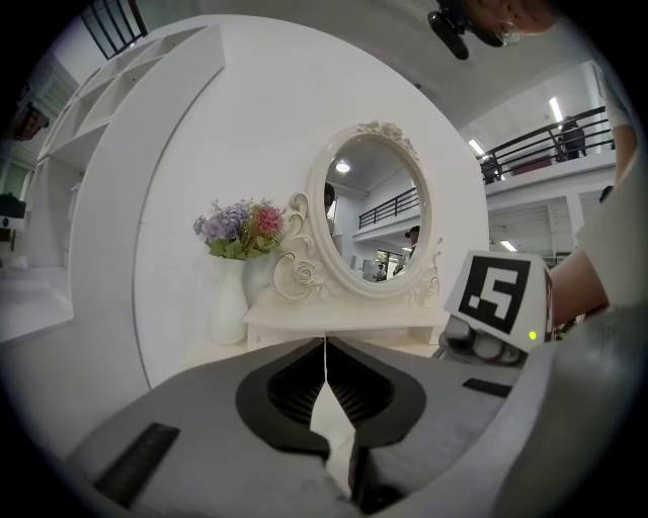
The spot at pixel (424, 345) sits 427 millimeters from the camera.
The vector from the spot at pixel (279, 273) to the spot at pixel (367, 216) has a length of 364 millimeters.
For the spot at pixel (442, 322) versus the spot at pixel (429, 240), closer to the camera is the spot at pixel (442, 322).
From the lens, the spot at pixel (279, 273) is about 414 millimeters away.
